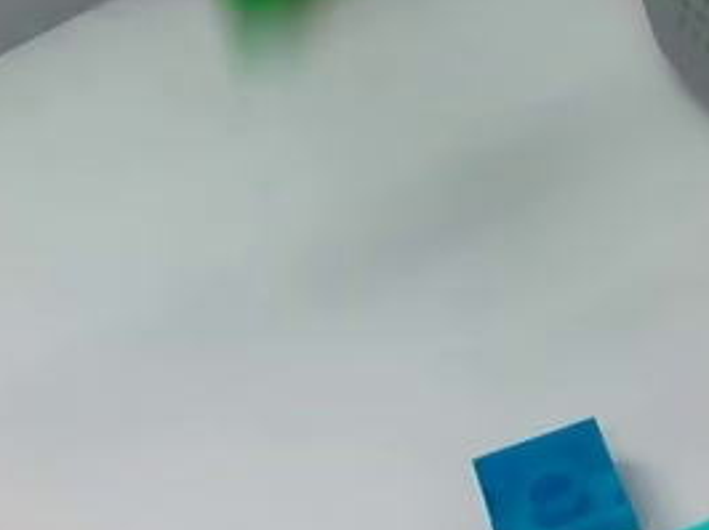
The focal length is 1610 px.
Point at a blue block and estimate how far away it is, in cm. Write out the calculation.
Pixel: (553, 486)
Opposite edges: (492, 518), (615, 477)
Apparent size = sqrt((615 - 492)**2 + (518 - 477)**2) = 130 px
Real size ~ 3.0 cm
Depth = focal length * real size / apparent size = 1610 * 3.0 / 130 = 37.2 cm
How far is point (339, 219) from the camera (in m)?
0.522
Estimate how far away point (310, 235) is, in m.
0.521
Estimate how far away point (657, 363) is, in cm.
41.2
